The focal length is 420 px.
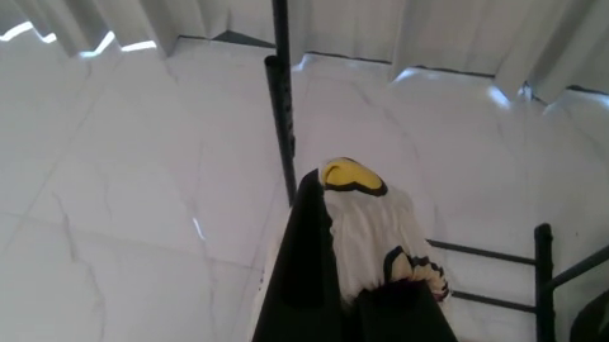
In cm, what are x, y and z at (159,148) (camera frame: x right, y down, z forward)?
(-51.7, -7.8, 146.4)

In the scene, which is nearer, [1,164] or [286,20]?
[286,20]

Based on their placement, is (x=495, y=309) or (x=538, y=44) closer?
(x=495, y=309)

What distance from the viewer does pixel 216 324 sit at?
1.143 meters

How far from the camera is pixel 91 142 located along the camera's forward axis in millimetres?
1481

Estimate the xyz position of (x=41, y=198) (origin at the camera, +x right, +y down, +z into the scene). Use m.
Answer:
(-0.894, 0.093, 1.370)

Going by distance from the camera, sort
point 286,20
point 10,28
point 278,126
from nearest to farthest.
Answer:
point 286,20 < point 278,126 < point 10,28

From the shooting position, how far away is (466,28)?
1433 millimetres

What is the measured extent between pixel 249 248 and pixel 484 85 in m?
1.062

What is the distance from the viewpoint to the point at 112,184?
1393 millimetres

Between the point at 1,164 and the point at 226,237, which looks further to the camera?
the point at 1,164

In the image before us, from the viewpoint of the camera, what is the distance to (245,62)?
166.8 centimetres

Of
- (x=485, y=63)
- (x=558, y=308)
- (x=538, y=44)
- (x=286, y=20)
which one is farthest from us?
(x=485, y=63)

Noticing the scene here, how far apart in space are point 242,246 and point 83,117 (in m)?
0.828

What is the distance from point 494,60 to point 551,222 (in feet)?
2.011

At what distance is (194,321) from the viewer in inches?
45.30

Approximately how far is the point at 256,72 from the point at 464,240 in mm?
979

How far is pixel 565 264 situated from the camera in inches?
47.69

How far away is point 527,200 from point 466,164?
0.220 metres

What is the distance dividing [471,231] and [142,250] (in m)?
1.024

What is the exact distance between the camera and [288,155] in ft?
2.797

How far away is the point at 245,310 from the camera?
3.741 ft

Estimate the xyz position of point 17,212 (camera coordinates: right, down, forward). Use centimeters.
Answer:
(-96.0, 13.8, 134.2)
